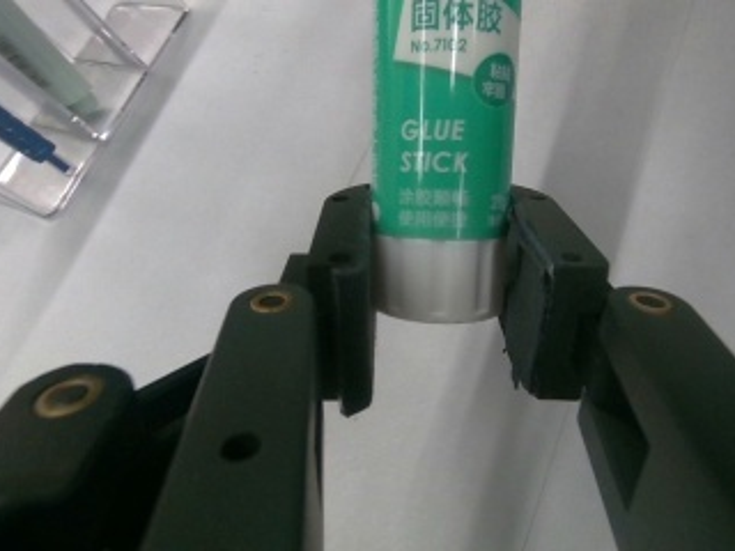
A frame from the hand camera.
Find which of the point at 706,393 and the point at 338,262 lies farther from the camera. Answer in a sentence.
Ranking the point at 706,393 and the point at 338,262 by depth, the farther comes out as the point at 338,262.
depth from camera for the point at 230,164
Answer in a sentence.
The z-distance from the camera to the point at 230,164 is 20.5 cm.
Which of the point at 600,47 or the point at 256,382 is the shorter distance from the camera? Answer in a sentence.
Between the point at 600,47 and the point at 256,382, the one more in the foreground is the point at 256,382.
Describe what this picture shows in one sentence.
A black two-fingered gripper holds a green and silver glue stick above a white surface, with a clear plastic holder containing pen-like items at the upper left.
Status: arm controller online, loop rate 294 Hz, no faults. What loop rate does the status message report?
The reported loop rate is 294 Hz.
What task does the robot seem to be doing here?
Gripping a glue stick
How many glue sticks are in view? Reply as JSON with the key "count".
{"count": 1}
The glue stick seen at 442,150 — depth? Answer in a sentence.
From the lens, the glue stick seen at 442,150 is about 8.9 cm away.
